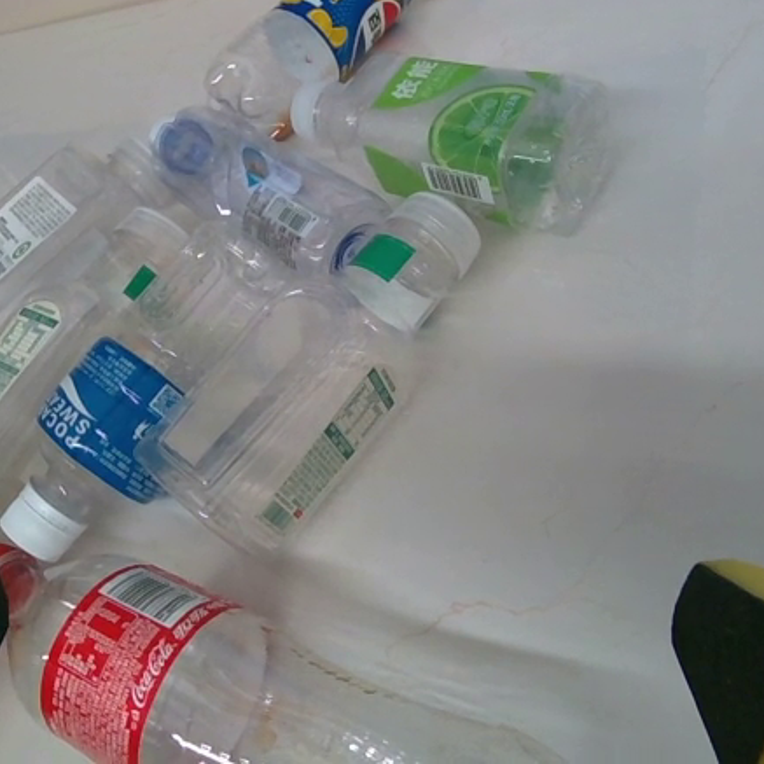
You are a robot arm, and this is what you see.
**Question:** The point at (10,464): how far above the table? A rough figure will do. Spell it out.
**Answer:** forty-seven millimetres

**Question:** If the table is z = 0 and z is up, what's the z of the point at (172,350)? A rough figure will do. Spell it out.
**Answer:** forty-nine millimetres

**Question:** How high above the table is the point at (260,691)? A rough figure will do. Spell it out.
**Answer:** twenty-nine millimetres

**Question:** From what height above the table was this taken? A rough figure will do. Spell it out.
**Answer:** two hundred fifty-two millimetres

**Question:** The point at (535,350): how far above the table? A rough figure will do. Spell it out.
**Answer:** zero millimetres

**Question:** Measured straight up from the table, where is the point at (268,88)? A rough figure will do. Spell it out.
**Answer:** forty-three millimetres

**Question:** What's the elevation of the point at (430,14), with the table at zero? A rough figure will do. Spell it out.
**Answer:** zero millimetres

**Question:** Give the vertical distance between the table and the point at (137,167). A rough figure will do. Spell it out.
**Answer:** forty millimetres

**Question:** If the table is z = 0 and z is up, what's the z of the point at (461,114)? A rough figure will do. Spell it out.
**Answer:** fifty-six millimetres

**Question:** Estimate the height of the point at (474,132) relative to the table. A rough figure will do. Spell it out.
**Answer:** fifty-four millimetres

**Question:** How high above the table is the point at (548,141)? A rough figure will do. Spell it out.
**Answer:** fifty millimetres

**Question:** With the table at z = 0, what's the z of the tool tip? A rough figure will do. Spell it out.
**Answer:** one hundred sixty-one millimetres

